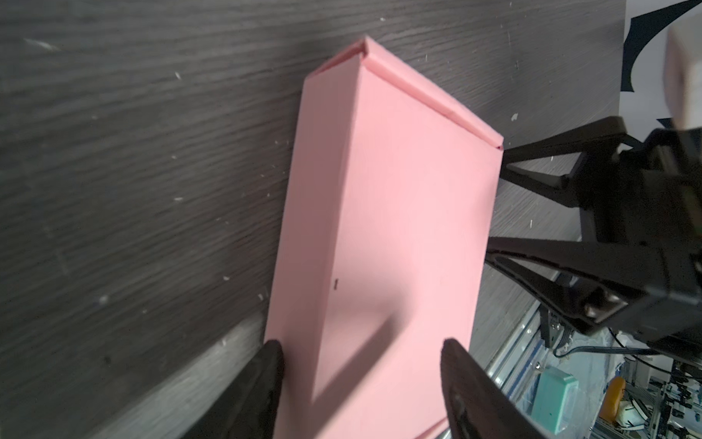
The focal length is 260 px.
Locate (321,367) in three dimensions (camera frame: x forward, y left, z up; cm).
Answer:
(8.6, 0.9, -4.5)

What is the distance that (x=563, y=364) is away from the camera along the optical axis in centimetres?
39.9

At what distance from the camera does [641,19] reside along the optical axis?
1.301 ft

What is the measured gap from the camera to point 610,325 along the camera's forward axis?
13.6 cm

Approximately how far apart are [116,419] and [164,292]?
4.3 centimetres

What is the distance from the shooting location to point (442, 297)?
0.124 meters

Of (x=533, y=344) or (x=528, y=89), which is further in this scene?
(x=533, y=344)

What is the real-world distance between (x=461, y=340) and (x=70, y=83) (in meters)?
0.184

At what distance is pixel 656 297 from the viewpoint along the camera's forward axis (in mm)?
107

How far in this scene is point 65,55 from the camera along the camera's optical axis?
0.074m

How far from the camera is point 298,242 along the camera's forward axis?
10.0 cm

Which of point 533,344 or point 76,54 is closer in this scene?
point 76,54

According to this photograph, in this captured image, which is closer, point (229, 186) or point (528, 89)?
point (229, 186)

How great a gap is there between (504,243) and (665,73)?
0.561 meters

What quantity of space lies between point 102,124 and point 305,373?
0.318ft

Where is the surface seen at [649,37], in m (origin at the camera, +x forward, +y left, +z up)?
(0.399, -0.500, 0.284)

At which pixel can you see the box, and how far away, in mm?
(380, 228), 93 mm

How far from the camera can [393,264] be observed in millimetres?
100
